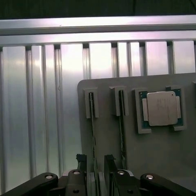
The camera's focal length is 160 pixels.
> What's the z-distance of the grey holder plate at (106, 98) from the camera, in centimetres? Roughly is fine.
22
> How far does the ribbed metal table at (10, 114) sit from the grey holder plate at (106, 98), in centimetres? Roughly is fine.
13
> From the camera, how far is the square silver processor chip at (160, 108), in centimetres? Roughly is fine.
21
